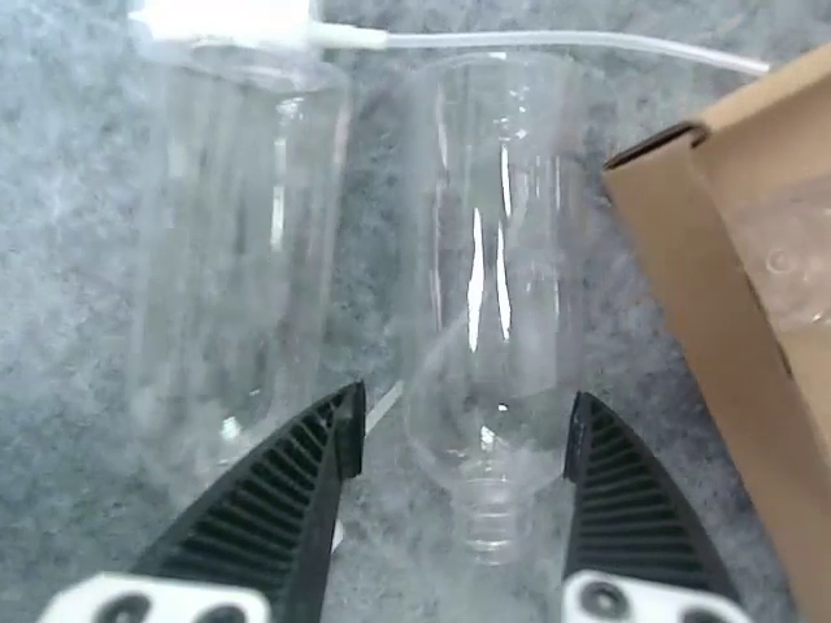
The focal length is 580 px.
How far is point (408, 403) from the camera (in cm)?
16.1
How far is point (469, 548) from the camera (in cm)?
16.4
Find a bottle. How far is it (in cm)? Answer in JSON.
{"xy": [491, 282], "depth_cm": 15.3}
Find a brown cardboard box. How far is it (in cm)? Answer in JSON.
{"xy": [762, 142], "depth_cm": 16.0}
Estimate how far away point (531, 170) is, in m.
0.155
